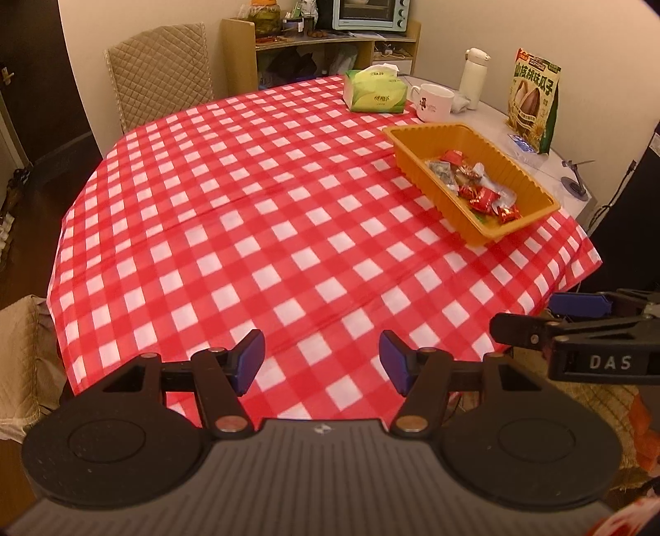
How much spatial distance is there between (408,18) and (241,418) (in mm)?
1807

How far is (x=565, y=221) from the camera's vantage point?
1.520 ft

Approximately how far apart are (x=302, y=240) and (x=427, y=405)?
0.351 meters

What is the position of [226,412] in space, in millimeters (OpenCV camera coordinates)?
(-23, 36, 64)

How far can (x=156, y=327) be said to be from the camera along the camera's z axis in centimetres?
31.8

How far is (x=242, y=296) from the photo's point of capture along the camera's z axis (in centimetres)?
35.2

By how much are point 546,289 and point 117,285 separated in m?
0.617

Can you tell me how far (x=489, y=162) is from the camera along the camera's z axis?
504mm

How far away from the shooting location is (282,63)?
4.327 ft

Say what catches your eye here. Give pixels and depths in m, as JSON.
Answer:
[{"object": "red-and-white checked tablecloth", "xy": [255, 215], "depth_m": 0.431}]

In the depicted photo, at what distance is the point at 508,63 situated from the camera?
93.4 cm

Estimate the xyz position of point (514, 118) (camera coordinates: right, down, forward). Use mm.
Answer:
(551, -406, 686)

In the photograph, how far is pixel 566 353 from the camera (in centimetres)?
11.0

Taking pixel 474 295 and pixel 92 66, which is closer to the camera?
pixel 474 295

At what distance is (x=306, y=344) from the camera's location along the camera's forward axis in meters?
0.315

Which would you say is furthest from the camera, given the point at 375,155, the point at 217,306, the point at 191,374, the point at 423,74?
the point at 423,74

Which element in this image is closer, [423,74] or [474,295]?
[474,295]

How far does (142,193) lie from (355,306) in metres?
0.411
